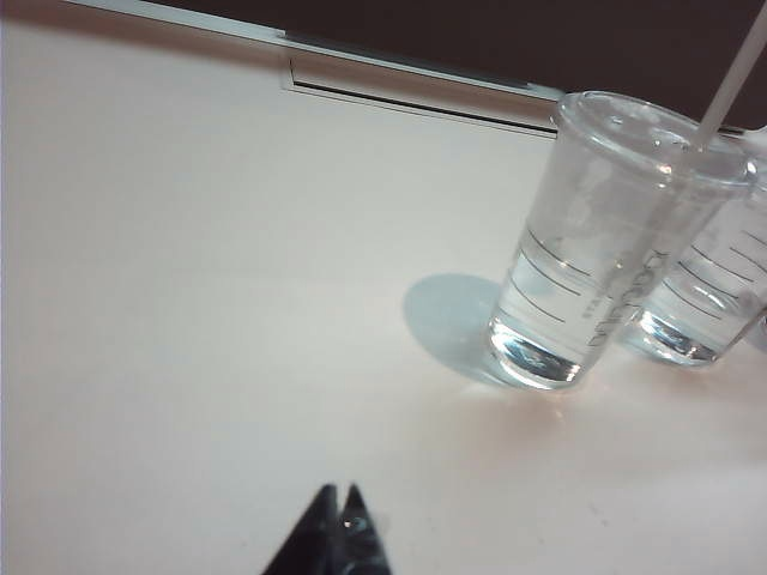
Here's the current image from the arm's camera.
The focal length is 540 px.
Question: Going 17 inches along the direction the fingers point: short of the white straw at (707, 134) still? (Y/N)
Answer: N.

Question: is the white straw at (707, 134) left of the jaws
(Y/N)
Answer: N.

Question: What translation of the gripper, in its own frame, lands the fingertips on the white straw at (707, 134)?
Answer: 5.6 inches right, 0.9 inches up, 6.8 inches forward.

